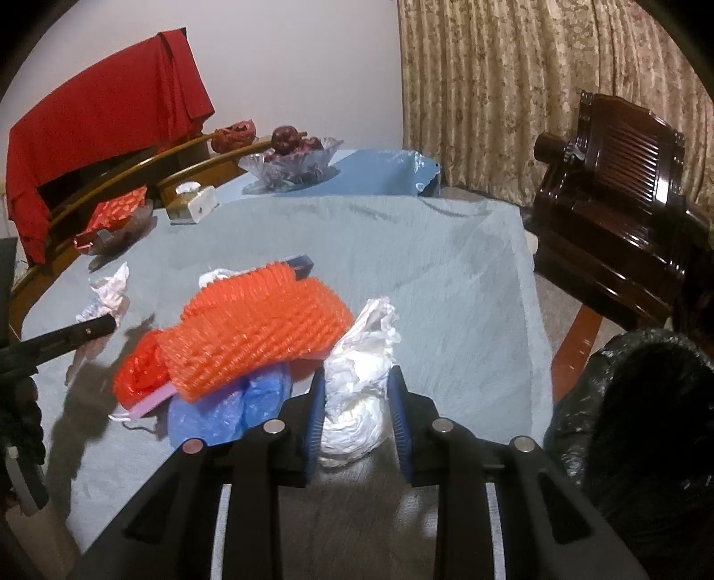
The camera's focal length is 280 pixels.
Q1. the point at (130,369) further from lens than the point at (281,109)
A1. no

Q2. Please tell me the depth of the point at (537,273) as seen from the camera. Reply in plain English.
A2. It's about 107.4cm away.

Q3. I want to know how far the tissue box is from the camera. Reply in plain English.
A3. I'd estimate 49.2cm.

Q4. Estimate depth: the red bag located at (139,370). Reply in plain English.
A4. I'd estimate 15.3cm.

